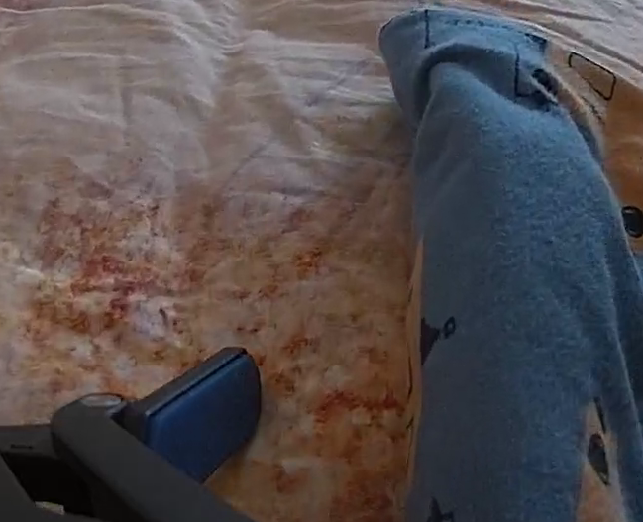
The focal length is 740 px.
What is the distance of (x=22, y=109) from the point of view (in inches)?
8.33

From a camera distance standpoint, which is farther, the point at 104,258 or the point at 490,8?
the point at 490,8

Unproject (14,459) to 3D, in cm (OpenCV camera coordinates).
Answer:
(-4.2, 2.7, 9.1)

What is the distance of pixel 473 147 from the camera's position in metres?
0.141

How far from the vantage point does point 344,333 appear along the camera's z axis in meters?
0.162

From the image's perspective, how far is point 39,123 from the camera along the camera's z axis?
206mm

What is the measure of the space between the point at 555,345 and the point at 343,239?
0.079 metres

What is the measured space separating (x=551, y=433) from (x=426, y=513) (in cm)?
2.4

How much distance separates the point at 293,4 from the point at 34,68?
10.3 cm

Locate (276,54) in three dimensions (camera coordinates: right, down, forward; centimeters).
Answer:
(-1.7, -6.9, 24.5)

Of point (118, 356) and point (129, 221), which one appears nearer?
point (118, 356)

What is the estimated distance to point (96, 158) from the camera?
0.649 ft

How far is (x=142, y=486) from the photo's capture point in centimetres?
8.1

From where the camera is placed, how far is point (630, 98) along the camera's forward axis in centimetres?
18.2

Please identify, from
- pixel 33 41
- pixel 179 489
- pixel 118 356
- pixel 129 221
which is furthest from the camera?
pixel 33 41

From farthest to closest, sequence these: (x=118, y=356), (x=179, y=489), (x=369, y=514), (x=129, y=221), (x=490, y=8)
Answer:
(x=490, y=8)
(x=129, y=221)
(x=118, y=356)
(x=369, y=514)
(x=179, y=489)

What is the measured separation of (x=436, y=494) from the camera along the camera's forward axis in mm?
110

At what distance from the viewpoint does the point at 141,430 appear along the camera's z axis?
0.104 meters

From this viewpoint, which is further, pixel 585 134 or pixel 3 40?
pixel 3 40

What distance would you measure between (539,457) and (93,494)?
0.063 m

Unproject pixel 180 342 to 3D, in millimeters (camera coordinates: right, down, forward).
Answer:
(-31, 18, 160)

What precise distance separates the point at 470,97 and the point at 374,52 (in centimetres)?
10.1

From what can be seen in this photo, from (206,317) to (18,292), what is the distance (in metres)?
0.046
